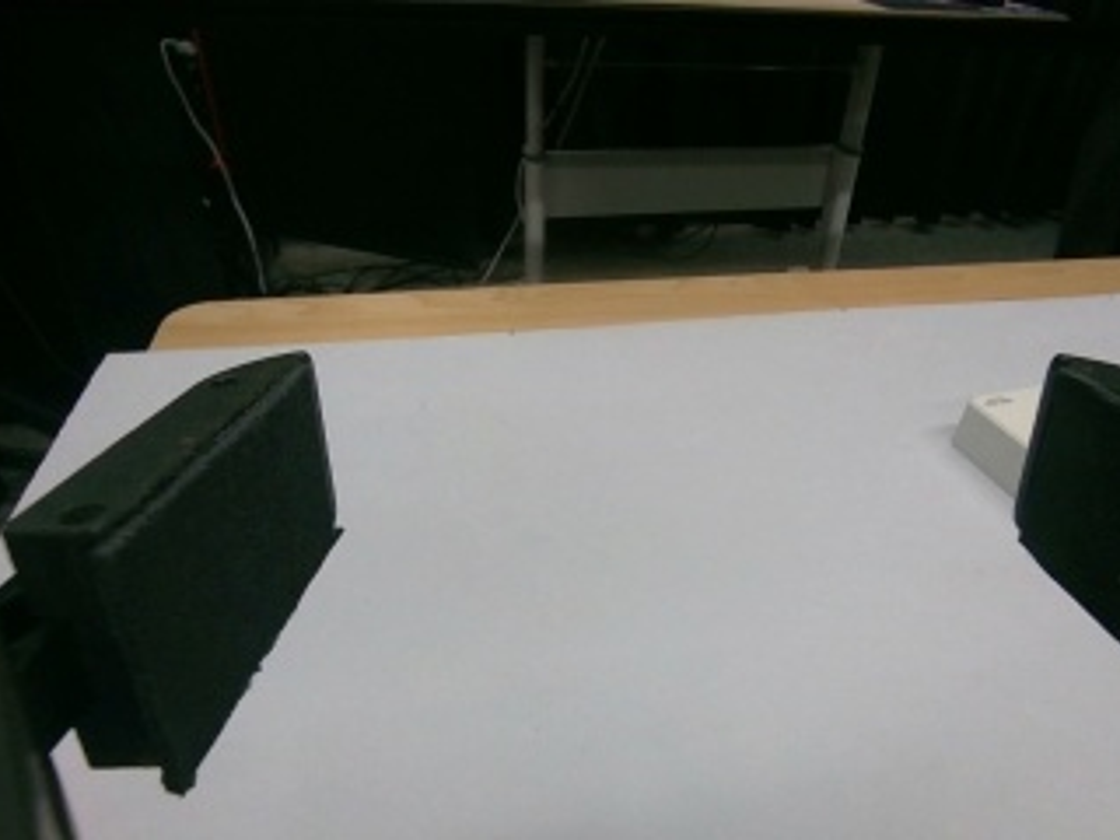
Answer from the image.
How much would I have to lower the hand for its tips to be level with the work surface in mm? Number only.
138
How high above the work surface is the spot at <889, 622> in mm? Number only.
0
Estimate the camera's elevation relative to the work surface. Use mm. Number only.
200
